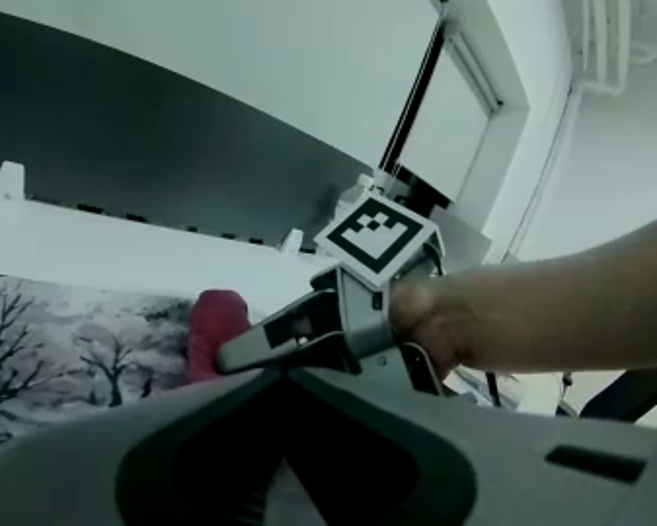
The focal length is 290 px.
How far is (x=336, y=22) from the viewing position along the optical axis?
0.635 metres

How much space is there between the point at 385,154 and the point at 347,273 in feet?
3.021

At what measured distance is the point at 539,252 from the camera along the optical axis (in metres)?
2.379

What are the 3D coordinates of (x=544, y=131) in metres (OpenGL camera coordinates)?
(1.610, 0.907, -1.814)

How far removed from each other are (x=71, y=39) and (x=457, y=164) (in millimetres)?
1666

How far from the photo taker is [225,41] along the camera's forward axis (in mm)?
500

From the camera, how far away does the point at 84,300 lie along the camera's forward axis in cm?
22.4

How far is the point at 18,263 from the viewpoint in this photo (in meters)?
0.203

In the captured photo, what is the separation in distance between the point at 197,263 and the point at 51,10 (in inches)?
21.18

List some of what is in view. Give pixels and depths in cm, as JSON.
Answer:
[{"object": "red cloth", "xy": [219, 326], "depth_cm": 23.6}]

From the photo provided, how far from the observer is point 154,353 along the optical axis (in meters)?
0.225

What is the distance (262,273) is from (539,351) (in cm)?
40.6

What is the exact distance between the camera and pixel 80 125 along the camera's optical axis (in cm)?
29.1

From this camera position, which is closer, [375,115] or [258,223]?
[258,223]

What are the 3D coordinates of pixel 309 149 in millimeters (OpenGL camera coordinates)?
(-35, 225, -550)

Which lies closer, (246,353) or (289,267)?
(246,353)

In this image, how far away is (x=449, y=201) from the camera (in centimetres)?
169.5

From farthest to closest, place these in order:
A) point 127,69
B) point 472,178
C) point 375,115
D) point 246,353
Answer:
1. point 472,178
2. point 375,115
3. point 127,69
4. point 246,353
